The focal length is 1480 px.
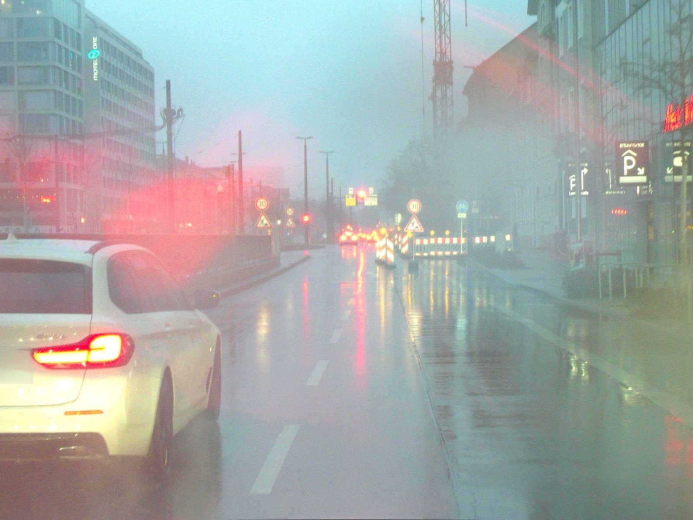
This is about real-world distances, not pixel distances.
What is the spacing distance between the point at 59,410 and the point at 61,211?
38.4 inches

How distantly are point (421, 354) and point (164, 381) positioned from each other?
184 ft

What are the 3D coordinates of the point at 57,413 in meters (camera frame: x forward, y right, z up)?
(7.27, -1.41, -0.75)

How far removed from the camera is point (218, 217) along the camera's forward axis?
209ft

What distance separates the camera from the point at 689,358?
26228mm

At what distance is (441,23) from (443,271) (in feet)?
59.3

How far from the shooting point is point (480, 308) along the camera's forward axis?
7333cm

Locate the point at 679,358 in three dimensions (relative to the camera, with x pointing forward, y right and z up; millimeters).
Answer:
(26371, 5912, -1733)

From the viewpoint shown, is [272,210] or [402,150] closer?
[272,210]

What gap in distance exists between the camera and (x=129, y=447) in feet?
24.3

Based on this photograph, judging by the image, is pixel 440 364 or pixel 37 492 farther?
pixel 440 364

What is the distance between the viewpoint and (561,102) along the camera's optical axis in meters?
78.1

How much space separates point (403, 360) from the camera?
64.5 metres

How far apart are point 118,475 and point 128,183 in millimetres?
1449

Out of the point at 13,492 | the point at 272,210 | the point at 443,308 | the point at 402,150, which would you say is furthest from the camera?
the point at 443,308

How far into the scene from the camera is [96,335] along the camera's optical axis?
24.3 ft

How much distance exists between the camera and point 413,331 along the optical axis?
64.3 meters

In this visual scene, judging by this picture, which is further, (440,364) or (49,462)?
(440,364)

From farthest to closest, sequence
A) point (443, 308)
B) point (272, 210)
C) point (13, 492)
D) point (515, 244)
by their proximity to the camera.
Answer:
1. point (443, 308)
2. point (515, 244)
3. point (272, 210)
4. point (13, 492)

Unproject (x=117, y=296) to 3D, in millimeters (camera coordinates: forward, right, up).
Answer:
(7428, -1145, -179)

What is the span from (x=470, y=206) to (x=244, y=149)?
1430cm

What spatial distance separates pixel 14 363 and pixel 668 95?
21154 millimetres

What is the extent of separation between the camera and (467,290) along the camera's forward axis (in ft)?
255
